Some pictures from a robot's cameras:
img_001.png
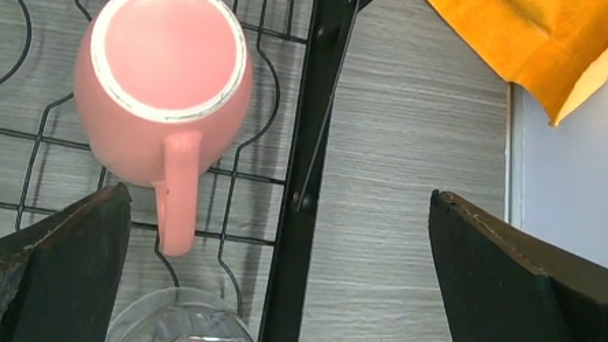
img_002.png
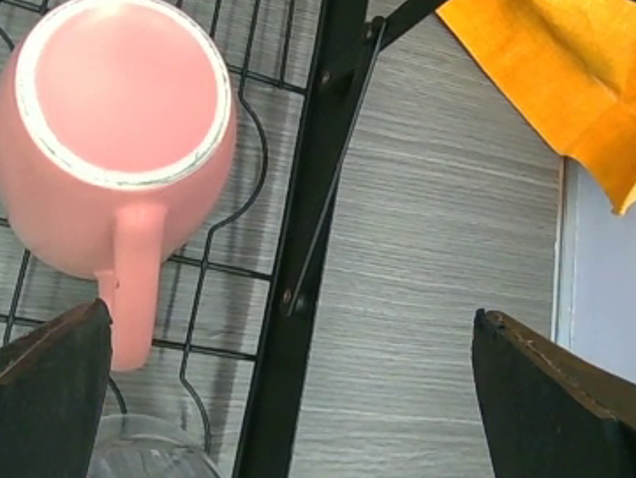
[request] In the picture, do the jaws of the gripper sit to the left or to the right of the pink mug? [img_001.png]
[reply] right
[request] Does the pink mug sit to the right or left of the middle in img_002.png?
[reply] left
